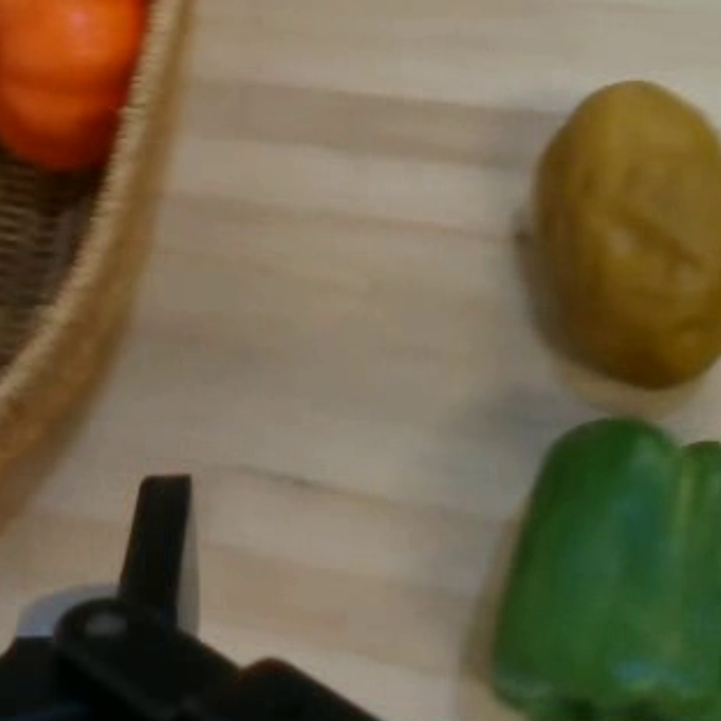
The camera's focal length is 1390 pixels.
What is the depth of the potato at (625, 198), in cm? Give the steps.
True size ≈ 8.9 cm
Edge pixels: (592, 93), (684, 381)
Size in pixels = √((684 − 592)² + (381 − 93)²) = 302 px
Depth = focal length × true size ÷ size in pixels = 1390 × 8.9 ÷ 302 = 41.0 cm
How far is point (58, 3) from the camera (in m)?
0.439
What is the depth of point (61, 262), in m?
0.482
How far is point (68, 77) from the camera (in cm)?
43.9
